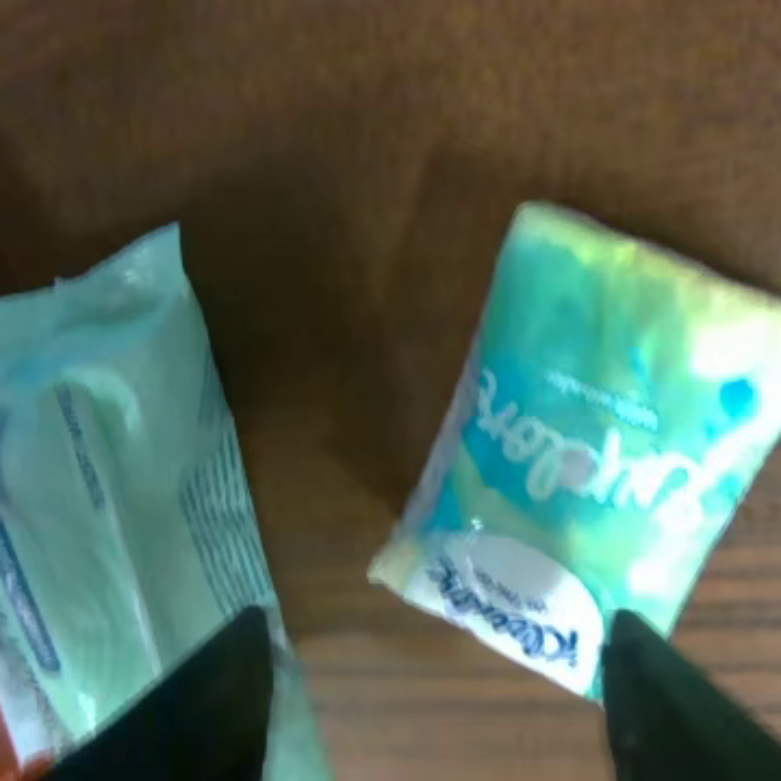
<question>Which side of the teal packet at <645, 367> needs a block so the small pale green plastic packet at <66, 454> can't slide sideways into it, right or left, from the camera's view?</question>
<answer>left</answer>
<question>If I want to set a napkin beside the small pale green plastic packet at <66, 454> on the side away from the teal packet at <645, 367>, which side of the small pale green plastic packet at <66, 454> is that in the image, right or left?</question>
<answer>left</answer>
